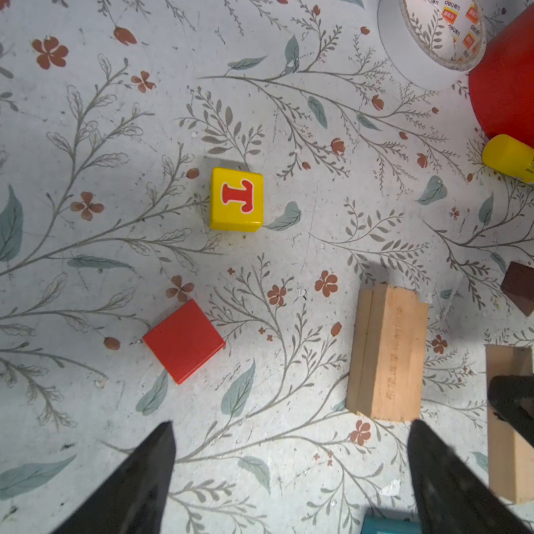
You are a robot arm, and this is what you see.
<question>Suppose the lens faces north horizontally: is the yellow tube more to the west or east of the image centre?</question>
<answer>East.</answer>
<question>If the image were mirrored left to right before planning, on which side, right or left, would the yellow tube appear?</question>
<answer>Left.</answer>
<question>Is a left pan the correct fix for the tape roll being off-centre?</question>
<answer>No.</answer>
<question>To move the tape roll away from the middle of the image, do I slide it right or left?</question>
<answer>Right.</answer>
